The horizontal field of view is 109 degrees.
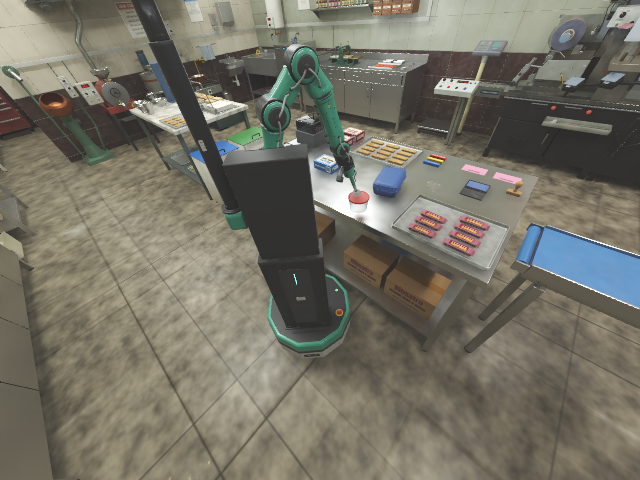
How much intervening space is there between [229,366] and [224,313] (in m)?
0.408

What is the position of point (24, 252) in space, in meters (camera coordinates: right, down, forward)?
(-3.230, 0.137, 2.494)

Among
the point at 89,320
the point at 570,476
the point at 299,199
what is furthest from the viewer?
the point at 89,320

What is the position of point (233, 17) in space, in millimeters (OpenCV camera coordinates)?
(-1810, -4655, 4773)

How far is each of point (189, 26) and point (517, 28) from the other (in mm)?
5424

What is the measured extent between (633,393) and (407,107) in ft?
12.705

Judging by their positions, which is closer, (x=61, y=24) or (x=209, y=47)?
(x=61, y=24)

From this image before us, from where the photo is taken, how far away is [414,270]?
1484mm

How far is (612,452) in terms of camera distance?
1117 mm

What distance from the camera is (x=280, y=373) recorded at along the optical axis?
1473 mm

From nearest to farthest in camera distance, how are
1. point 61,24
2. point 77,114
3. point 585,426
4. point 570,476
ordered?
point 570,476 < point 585,426 < point 61,24 < point 77,114

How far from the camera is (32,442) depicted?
1121mm

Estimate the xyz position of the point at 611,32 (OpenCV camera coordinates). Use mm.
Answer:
(2873, -2045, 2249)

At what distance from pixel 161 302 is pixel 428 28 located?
187.84 inches

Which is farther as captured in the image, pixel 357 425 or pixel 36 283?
pixel 36 283

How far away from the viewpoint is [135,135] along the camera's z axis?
454.6cm

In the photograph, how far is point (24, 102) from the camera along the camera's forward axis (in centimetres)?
343.0

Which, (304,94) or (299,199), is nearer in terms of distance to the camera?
(299,199)

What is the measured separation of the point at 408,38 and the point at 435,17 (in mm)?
414

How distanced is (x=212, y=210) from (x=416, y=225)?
244.6cm

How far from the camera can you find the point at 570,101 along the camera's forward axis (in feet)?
7.620

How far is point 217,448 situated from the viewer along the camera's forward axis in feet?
4.081

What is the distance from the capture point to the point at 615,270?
0.868 meters
